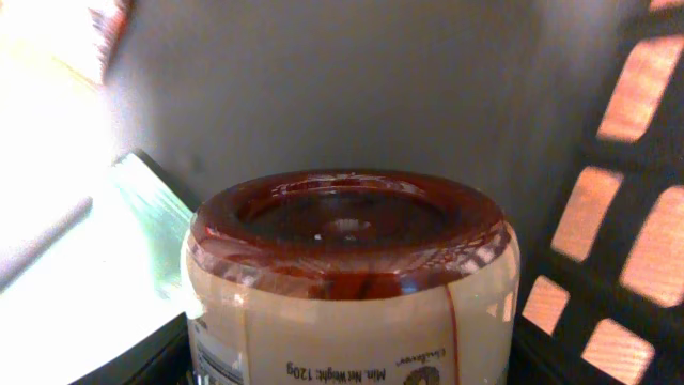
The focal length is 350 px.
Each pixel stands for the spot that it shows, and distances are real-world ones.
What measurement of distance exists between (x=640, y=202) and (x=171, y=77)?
0.426ft

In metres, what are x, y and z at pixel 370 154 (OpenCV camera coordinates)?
(0.008, -0.012, 0.110)

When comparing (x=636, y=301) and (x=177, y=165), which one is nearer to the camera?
(x=636, y=301)

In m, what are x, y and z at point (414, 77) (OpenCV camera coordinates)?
(0.021, -0.035, 0.105)

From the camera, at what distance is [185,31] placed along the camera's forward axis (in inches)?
3.78

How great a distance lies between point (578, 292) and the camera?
97mm

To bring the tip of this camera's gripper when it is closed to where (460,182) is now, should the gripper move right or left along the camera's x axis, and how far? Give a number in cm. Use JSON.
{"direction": "right", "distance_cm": 3.8}

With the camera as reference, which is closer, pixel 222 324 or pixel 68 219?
pixel 222 324

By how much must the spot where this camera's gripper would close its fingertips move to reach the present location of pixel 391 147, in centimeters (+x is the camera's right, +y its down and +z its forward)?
(1.6, -4.8, 1.4)

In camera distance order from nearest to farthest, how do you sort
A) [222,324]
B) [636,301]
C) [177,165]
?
[222,324]
[636,301]
[177,165]

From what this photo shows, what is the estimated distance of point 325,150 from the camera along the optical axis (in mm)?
108

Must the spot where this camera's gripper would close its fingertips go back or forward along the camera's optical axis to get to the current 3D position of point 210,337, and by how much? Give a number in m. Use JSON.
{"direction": "back", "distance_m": 0.039}

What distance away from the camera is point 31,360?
10.0cm

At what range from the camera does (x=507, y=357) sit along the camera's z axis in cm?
6.5

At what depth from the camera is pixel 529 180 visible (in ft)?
0.38

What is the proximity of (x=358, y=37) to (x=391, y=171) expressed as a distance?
0.04 m

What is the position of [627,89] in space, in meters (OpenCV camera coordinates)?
(0.079, -0.029, 0.096)

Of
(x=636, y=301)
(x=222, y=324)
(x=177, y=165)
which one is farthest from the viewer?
(x=177, y=165)

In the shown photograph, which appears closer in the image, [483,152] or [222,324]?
[222,324]

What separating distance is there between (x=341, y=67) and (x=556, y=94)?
6.8 centimetres

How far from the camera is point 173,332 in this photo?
0.07m

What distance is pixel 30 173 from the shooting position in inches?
3.96

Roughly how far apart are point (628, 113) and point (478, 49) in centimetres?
4.5

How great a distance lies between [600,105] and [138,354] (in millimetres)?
133

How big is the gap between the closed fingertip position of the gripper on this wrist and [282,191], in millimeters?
39

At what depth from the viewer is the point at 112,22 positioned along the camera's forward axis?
9.1 cm

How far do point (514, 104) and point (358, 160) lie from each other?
2.07 inches
